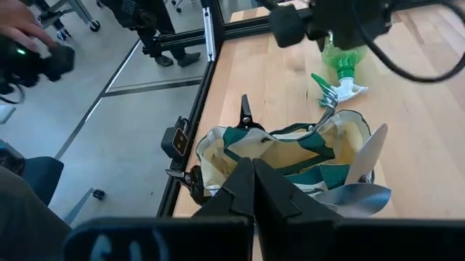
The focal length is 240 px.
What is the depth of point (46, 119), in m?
2.35
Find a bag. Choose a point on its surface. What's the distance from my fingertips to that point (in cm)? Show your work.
Where the fingertips would meet: at (254, 169), depth: about 10.9 cm
Bag: at (323, 153), depth: about 27.0 cm
Ahead = object depth - fingertip depth = 27.0 - 10.9 = 16.1 cm
Right of the fingertips: about 9.5 cm
Down from the fingertips: about 0.9 cm
Distance = sqrt(ahead^2 + right^2 + down^2) = sqrt(16.1^2 + 9.5^2 + 0.9^2) = 18.7 cm
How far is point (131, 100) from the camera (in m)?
2.17
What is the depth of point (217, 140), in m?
0.29
